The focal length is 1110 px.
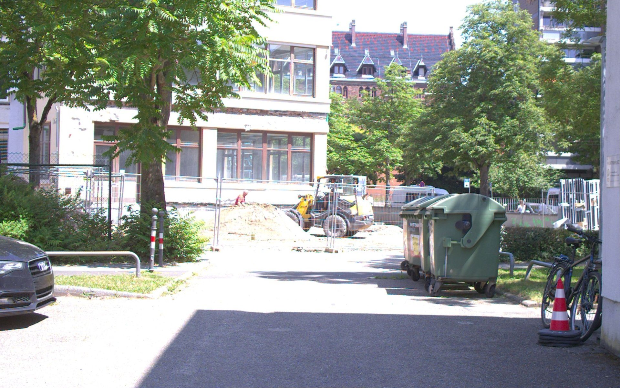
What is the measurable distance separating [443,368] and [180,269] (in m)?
11.2

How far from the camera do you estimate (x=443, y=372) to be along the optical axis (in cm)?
901

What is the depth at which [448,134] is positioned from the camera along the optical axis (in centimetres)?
6116

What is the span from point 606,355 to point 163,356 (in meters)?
4.00

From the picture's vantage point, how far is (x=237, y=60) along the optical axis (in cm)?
1938

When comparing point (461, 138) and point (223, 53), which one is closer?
point (223, 53)

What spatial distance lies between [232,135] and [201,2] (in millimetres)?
37998

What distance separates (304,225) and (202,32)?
71.6 feet

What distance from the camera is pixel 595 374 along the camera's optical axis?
9079 millimetres

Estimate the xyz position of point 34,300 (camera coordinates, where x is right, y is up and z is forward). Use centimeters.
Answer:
(-270, -108, 1090)

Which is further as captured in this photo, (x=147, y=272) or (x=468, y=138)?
(x=468, y=138)

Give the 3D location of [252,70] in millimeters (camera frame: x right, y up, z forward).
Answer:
(-1030, 2185, 20459)

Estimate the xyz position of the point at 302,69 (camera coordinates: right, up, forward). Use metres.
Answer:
(-0.26, 5.75, 53.13)

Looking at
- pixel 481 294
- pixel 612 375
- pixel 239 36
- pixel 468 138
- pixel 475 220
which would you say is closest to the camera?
pixel 612 375

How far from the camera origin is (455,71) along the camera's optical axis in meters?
62.8

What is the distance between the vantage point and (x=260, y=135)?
5619 centimetres

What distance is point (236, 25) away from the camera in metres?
21.7

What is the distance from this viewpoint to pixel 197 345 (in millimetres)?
10321

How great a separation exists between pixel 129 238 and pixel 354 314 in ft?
31.5

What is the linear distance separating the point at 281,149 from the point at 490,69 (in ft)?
58.4

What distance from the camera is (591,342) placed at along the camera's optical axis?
1054 cm

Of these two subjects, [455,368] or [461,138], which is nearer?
[455,368]

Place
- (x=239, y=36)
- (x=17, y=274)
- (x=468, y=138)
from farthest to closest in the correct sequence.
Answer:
(x=468, y=138)
(x=239, y=36)
(x=17, y=274)
